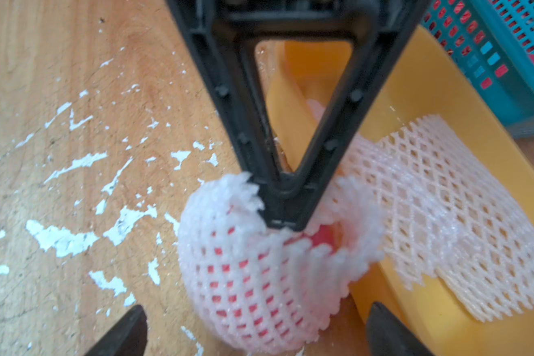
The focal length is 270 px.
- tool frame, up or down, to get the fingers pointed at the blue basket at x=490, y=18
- Up
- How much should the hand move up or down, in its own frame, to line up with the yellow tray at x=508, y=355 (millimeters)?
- 81 mm down
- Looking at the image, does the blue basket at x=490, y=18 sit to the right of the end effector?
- Yes
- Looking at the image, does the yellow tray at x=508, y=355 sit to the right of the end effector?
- Yes
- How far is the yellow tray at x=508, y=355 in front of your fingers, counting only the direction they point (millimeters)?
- 36 mm
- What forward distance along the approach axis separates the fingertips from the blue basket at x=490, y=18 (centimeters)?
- 16.2 cm
